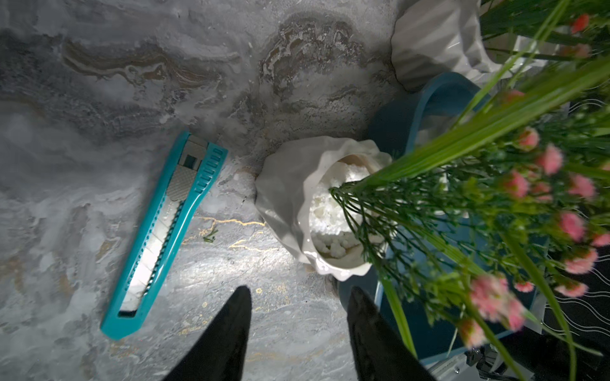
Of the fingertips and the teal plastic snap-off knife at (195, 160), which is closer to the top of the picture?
the teal plastic snap-off knife at (195, 160)
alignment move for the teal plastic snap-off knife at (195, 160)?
74 millimetres to the left, 33 millimetres up
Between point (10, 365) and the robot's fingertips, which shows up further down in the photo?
point (10, 365)
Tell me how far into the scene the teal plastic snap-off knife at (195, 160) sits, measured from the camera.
around 149 millimetres
